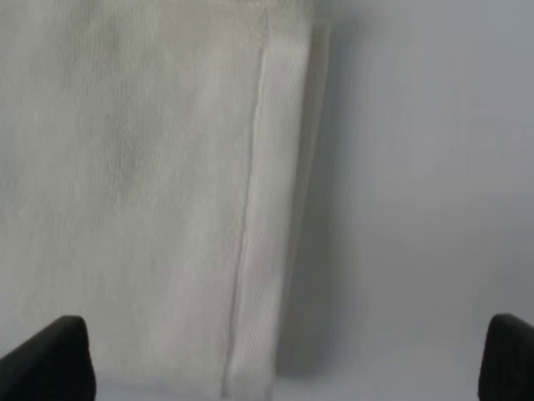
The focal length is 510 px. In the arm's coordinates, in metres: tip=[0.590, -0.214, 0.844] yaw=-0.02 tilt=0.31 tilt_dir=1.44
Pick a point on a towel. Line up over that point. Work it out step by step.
Towel: pixel (151, 113)
Where the gripper would land: (258, 253)
Offset right in the picture ≈ -0.044 m
Offset up in the picture ≈ 0.058 m
Picture right, in the arm's axes = (cos(yaw), sin(yaw)) = (cos(-0.02), sin(-0.02)) = (1.000, -0.020)
Picture up, in the arm's axes = (-sin(yaw), cos(yaw)) = (0.020, 1.000)
Move = offset right · picture right + offset up · picture up = -0.044 · (1.000, -0.020) + 0.058 · (0.020, 1.000) = (-0.043, 0.059) m
New position = tip + move = (0.590, -0.214) + (-0.043, 0.059) = (0.547, -0.155) m
Length of the move = √((-0.043)² + 0.059²) = 0.073 m
Lined up to begin with (within 0.02 m)? 0.073 ≥ 0.02, so no
